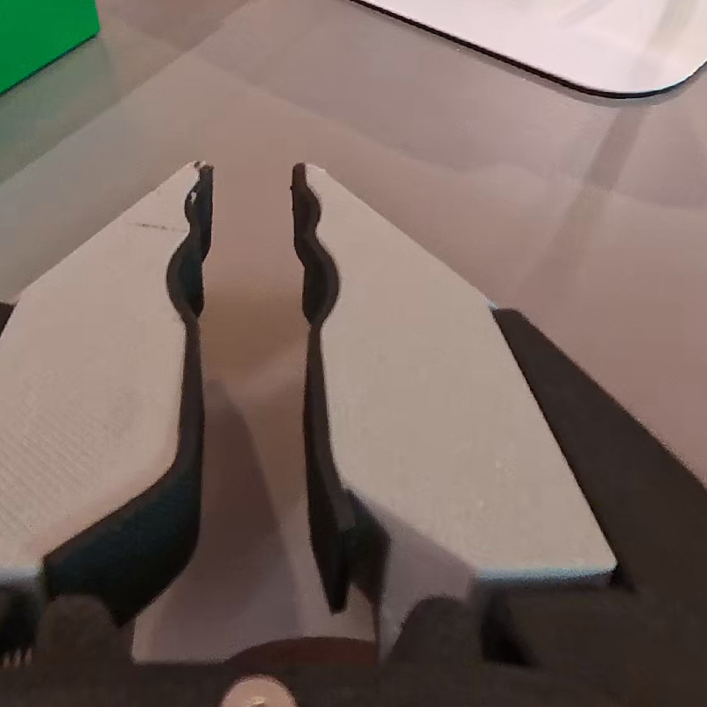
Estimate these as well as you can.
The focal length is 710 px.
What's the depth to the spot at pixel (590, 321)? Reply in plain English. Answer: The estimated depth of the spot at pixel (590, 321) from the camera is 21.8 centimeters.
The spot at pixel (517, 110) vs the spot at pixel (293, 340): is the first one farther from the camera? Answer: yes
Estimate the camera's range to the spot at pixel (144, 222). Reply in plain English. Answer: From the lens, the spot at pixel (144, 222) is about 10.7 centimeters away.
Please report the distance between the lens and the spot at pixel (51, 683). Reply in plain English. Answer: The range from the camera to the spot at pixel (51, 683) is 5.4 centimeters.
Find the difference in distance from the camera, the spot at pixel (639, 200) versus the spot at pixel (346, 505). Reply in plain English. Answer: Behind the spot at pixel (346, 505), at a greater camera distance, sits the spot at pixel (639, 200), by 17.1 centimeters.
